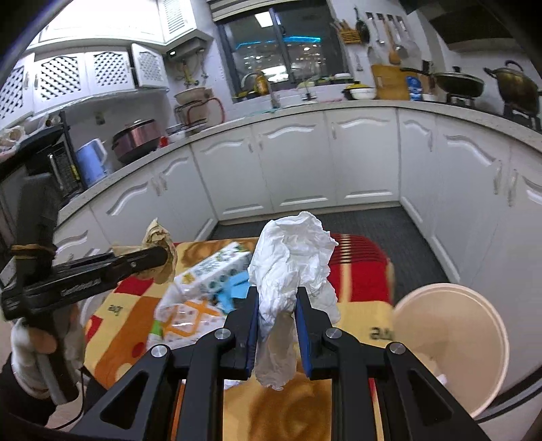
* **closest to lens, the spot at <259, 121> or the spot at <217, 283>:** the spot at <217, 283>
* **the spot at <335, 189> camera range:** 1.34 metres
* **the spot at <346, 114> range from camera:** 1.03 metres
